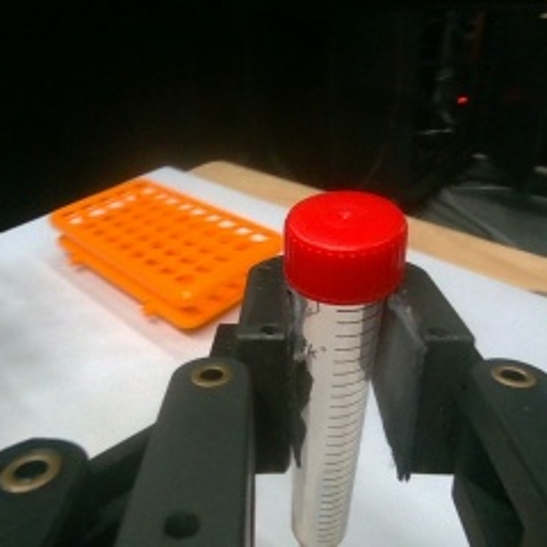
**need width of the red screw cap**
1.7 centimetres.

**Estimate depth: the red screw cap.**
7.4 centimetres.

